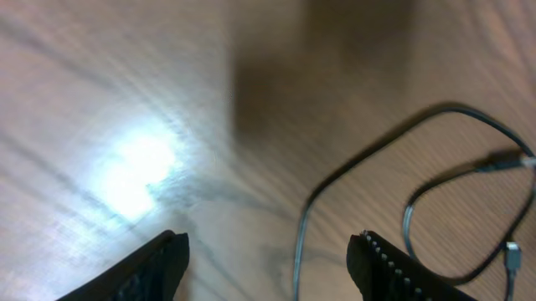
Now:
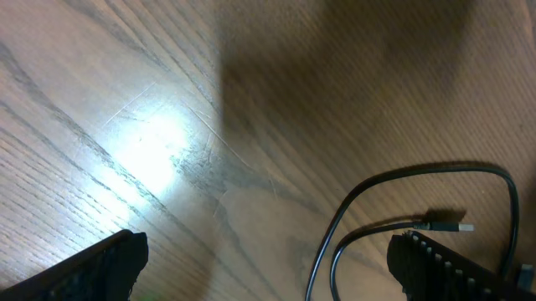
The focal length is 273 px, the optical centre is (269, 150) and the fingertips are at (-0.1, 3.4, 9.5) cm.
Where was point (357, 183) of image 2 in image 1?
[318, 182]
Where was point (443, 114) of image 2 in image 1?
[399, 110]
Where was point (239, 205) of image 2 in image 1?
[209, 218]
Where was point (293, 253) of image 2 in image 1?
[269, 261]
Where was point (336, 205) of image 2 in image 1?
[301, 206]
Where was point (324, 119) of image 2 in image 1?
[282, 125]
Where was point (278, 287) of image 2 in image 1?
[257, 296]
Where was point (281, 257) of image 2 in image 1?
[257, 265]
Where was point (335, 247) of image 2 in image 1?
[310, 251]
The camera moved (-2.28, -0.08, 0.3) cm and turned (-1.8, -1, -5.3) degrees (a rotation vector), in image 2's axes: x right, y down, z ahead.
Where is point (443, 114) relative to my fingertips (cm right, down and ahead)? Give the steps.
Match in image 1: (399, 110)
Lens distortion: small
With the camera's turn undone = (399, 110) rotated by (1.8, 1, 5.3) degrees = (409, 113)
Shift in x = 409 - 443 = -34 px
Pixels from centre = 409 - 269 = 140 px
Depth = (focal length * move right - pixels from centre * move ahead) / shift = (273 * (-2.28) - 140 * 0.3) / (-34) = (-622.44 - 42) / (-34) = -664.44 / (-34) = 19.5 cm
Right of the camera = (x - centre x) * depth / focal length = (443 - 269) * 19.5 / 273 = 12.4 cm
Down from the camera = (y - centre y) * depth / focal length = (114 - 150) * 19.5 / 273 = -2.6 cm
Offset = (right, down, depth) - fingertips = (12.4, -2.6, 19.5) - (-0.1, 3.4, 9.5) = (12.5, -6.0, 10.0) cm
Between the fingers? no
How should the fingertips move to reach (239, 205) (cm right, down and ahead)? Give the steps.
Match in image 1: (209, 218)
Lens distortion: small
With the camera's turn undone = (209, 218) rotated by (1.8, 1, 5.3) degrees = (209, 203)
Shift in x = 209 - 239 = -30 px
Pixels from centre = 209 - 269 = -60 px
Depth = (focal length * move right - pixels from centre * move ahead) / shift = (273 * (-2.28) - (-60) * 0.3) / (-30) = (-622.44 - (-18)) / (-30) = -604.44 / (-30) = 20.1 cm
Right of the camera = (x - centre x) * depth / focal length = (239 - 269) * 20.1 / 273 = -2.2 cm
Down from the camera = (y - centre y) * depth / focal length = (205 - 150) * 20.1 / 273 = 4.0 cm
Offset = (right, down, depth) - fingertips = (-2.2, 4.0, 20.1) - (-0.1, 3.4, 9.5) = (-2.1, 0.6, 10.6) cm
Between the fingers? no
